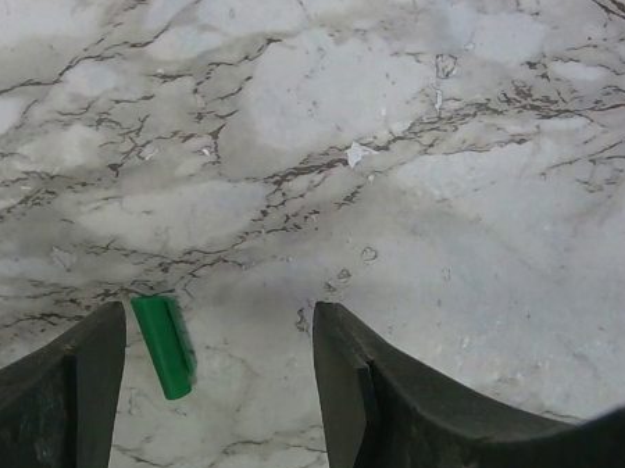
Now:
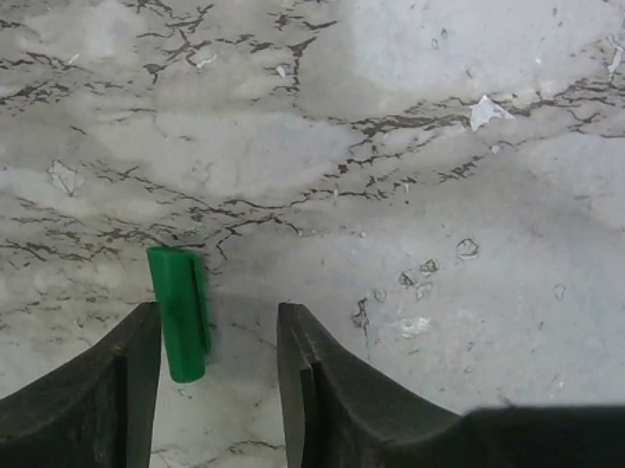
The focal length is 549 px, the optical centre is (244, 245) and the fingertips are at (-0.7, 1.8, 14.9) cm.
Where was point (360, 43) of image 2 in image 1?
[258, 121]
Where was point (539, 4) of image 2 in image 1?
[375, 73]
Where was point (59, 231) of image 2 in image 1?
[63, 300]
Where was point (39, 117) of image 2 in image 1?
[37, 217]
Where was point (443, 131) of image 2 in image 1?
[330, 172]
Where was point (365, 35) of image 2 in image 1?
[260, 115]
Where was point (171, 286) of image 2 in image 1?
[153, 325]
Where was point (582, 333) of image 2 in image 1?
[471, 303]
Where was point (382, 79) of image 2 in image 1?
[279, 143]
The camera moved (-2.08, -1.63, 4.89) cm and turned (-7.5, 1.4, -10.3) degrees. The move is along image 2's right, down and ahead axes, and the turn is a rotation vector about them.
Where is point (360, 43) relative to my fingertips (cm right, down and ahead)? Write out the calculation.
Same point in image 1: (258, 121)
Lens distortion: small
Corrected for the turn = (258, 121) rotated by (7.5, -1.4, 10.3) degrees = (274, 47)
Disparity in x = 274 - 360 = -86 px
Pixels from centre = 274 - 244 = 30 px
Depth = (focal length * move right - pixels from centre * move ahead) / disparity = (549 * (-2.08) - 30 * 4.89) / (-86) = (-1141.92 - 146.7) / (-86) = -1288.62 / (-86) = 15.0 cm
Right of the camera = (x - centre x) * depth / focal length = (360 - 244) * 15.0 / 549 = 3.2 cm
Down from the camera = (y - centre y) * depth / focal length = (43 - 245) * 15.0 / 549 = -5.5 cm
From the fingertips = (right, down, depth) - fingertips = (3.2, -5.5, 15.0) - (-0.7, 1.8, 14.9) = (3.9, -7.3, 0.1) cm
Between the fingers? no
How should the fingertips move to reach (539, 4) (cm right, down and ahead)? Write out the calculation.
Same point in image 1: (375, 73)
Lens distortion: small
Corrected for the turn = (375, 73) rotated by (7.5, -1.4, 10.3) degrees = (403, 19)
Disparity in x = 403 - 539 = -136 px
Pixels from centre = 403 - 244 = 159 px
Depth = (focal length * move right - pixels from centre * move ahead) / disparity = (549 * (-2.08) - 159 * 4.89) / (-136) = (-1141.92 - 777.51) / (-136) = -1919.43 / (-136) = 14.1 cm
Right of the camera: about 7.7 cm
Down from the camera: about -6.3 cm
From the fingertips = (right, down, depth) - fingertips = (7.7, -6.3, 14.1) - (-0.7, 1.8, 14.9) = (8.4, -8.1, -0.8) cm
Between the fingers? no
